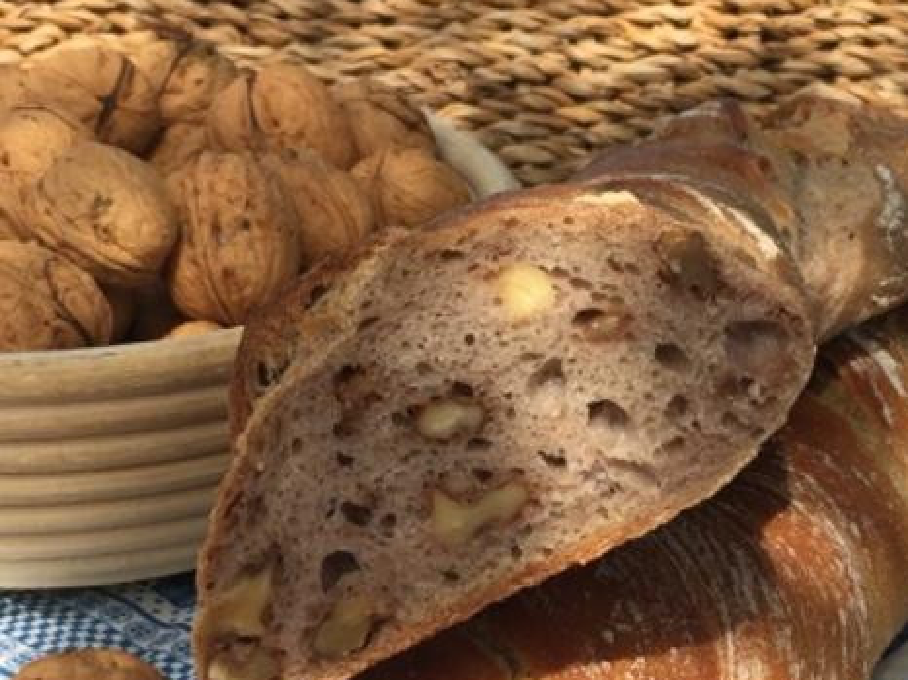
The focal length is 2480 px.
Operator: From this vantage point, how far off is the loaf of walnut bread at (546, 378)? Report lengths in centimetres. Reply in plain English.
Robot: From where the picture was taken, the loaf of walnut bread at (546, 378) is about 46.1 centimetres away.
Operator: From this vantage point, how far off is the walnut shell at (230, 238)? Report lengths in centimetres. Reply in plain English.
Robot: From where the picture was taken, the walnut shell at (230, 238) is about 58.1 centimetres away.
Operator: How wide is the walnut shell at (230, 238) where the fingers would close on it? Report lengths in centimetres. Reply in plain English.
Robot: The estimated width of the walnut shell at (230, 238) is 2.8 centimetres.
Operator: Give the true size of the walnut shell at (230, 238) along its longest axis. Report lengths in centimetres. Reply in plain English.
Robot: The span of the walnut shell at (230, 238) along its longest direction is 4.1 centimetres.
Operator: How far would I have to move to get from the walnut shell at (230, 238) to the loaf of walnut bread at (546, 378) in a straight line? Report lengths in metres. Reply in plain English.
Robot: The straight-line distance between the walnut shell at (230, 238) and the loaf of walnut bread at (546, 378) is 0.146 metres.
